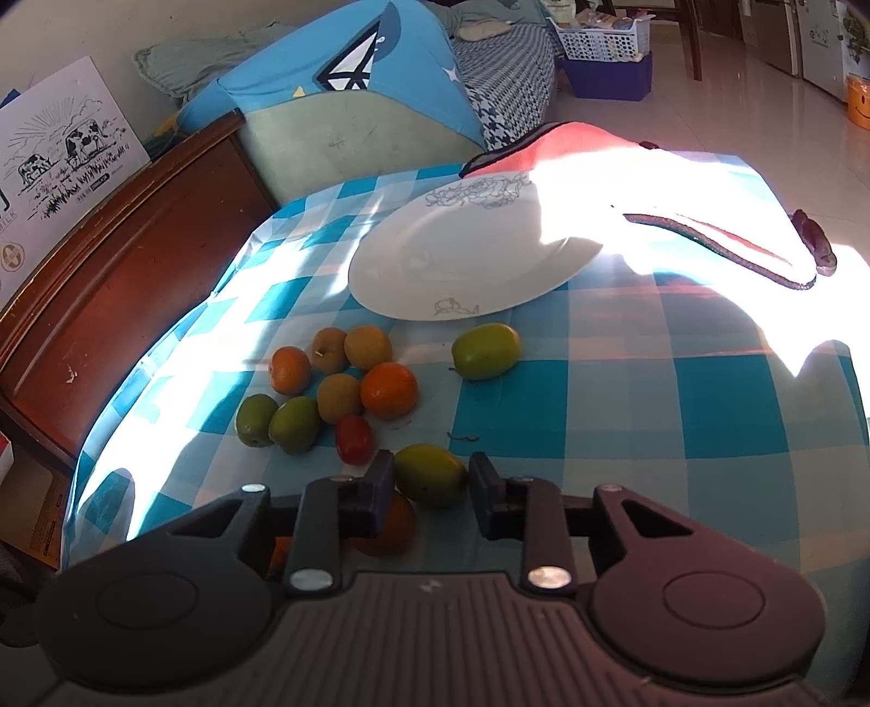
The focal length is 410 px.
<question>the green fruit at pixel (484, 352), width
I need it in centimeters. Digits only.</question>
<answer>3.5</answer>
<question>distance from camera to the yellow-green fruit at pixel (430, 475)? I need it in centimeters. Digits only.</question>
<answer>16.4</answer>
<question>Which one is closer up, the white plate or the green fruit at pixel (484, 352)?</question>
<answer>green fruit</answer>
